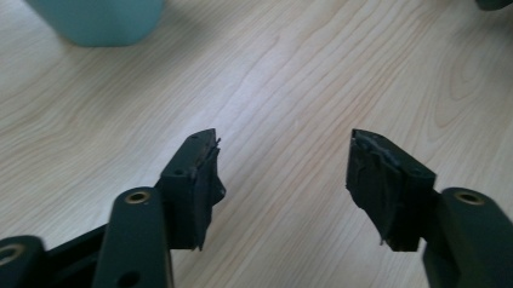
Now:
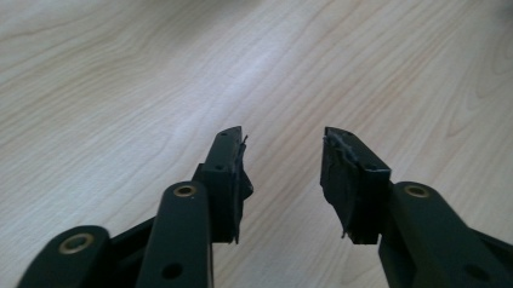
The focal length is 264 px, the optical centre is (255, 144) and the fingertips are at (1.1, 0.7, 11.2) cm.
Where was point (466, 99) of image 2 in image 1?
[426, 131]
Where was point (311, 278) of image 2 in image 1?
out of view
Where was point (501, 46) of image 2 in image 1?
[456, 70]
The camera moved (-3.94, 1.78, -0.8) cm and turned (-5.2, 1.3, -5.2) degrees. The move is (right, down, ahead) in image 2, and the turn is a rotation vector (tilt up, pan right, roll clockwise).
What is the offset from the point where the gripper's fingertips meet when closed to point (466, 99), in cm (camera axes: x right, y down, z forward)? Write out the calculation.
Same point in image 1: (426, 131)
Lens distortion: small
With the camera's turn undone = (426, 131) rotated by (5.2, -1.3, 5.2) degrees = (420, 122)
Parallax in x = 420 - 466 = -46 px
Pixels from centre = 420 - 255 = 165 px
Depth = (focal length × move right - pixels from centre × move ahead) / parallax = (264 × (-3.94) - 165 × (-0.8)) / (-46) = (-1040.16 - (-132)) / (-46) = -908.16 / (-46) = 19.7 cm
Right of the camera ≈ 15.9 cm
Down from the camera ≈ -3.4 cm
From the fingertips = (right, down, depth) - fingertips = (15.9, -3.4, 19.7) - (1.1, 0.7, 11.2) = (14.8, -4.1, 8.5) cm
Would the fingertips close on that exact spot? no
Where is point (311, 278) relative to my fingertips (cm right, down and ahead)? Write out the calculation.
Same point in image 1: out of view, so can't triangulate
Estimated depth ≈ 14.5 cm
Right of the camera = (x - centre x) × depth / focal length = (311 - 255) × 14.5 / 264 = 3.1 cm
Down from the camera = (y - centre y) × depth / focal length = (278 - 144) × 14.5 / 264 = 7.4 cm
From the fingertips = (right, down, depth) - fingertips = (3.1, 7.4, 14.5) - (1.1, 0.7, 11.2) = (2.0, 6.7, 3.3) cm
Would the fingertips close on that exact spot? no
